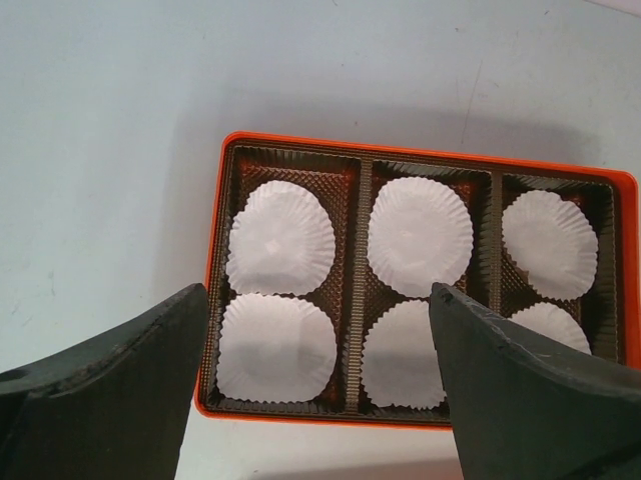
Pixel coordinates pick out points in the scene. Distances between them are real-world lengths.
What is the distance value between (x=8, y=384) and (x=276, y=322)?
0.891ft

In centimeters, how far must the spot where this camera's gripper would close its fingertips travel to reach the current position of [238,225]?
19.5

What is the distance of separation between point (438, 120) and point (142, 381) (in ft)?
1.154

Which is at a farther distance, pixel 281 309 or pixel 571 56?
pixel 571 56

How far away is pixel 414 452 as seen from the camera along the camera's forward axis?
344mm

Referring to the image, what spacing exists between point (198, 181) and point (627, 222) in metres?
0.344

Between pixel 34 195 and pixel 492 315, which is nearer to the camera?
pixel 492 315

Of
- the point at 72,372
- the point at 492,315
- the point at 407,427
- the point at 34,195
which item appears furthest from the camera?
the point at 34,195

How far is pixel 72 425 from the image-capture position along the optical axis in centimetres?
6.9

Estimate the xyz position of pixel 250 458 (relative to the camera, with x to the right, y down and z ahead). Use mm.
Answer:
(-54, 170, 333)

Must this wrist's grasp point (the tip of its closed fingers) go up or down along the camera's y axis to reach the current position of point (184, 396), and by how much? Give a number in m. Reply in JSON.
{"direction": "down", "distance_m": 0.027}

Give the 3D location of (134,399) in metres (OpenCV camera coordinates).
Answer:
(-0.039, 0.034, 0.091)

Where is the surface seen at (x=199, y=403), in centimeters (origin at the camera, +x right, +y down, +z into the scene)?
(-8.0, 10.9, 28.6)

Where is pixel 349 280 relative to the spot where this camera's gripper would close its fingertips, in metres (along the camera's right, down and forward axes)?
(0.022, 0.013, 0.178)

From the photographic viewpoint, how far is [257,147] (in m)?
0.322

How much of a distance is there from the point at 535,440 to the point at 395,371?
10.08 inches

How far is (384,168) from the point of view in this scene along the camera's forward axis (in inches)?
13.44

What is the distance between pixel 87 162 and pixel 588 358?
1.231ft

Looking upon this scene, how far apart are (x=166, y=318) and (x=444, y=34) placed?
387mm

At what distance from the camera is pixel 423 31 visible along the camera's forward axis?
395 millimetres

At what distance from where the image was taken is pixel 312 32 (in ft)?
1.266

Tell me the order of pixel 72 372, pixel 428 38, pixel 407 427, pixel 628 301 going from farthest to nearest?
pixel 428 38
pixel 628 301
pixel 407 427
pixel 72 372

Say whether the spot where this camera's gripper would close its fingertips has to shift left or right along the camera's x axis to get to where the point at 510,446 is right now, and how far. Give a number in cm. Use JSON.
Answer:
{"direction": "right", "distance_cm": 3.9}

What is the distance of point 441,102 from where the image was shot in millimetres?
387

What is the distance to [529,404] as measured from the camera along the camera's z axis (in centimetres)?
7.7

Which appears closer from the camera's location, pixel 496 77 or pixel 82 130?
pixel 82 130

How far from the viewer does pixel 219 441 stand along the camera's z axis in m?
0.333
